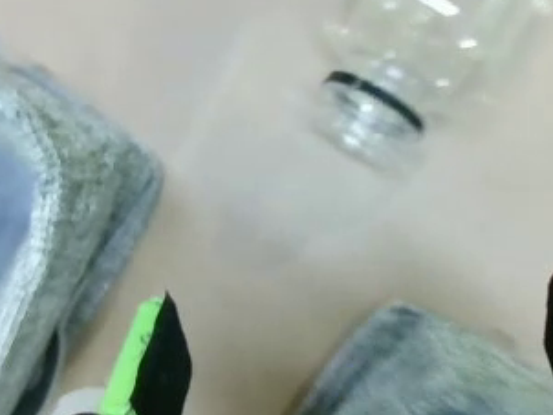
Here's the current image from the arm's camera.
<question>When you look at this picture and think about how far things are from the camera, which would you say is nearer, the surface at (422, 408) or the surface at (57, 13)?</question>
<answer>the surface at (422, 408)</answer>
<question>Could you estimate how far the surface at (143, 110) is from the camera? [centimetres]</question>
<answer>27.5 cm</answer>
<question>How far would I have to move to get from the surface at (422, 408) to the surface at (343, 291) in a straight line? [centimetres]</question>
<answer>11.1 cm</answer>
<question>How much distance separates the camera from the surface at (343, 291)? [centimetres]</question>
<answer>27.6 cm</answer>
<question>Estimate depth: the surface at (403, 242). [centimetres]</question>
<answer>27.6 cm</answer>
